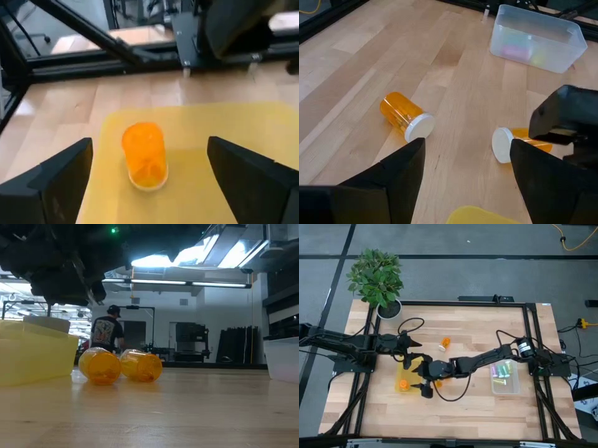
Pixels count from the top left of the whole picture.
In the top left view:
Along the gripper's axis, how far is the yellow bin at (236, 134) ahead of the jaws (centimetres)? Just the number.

13.0

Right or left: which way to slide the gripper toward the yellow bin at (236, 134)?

right

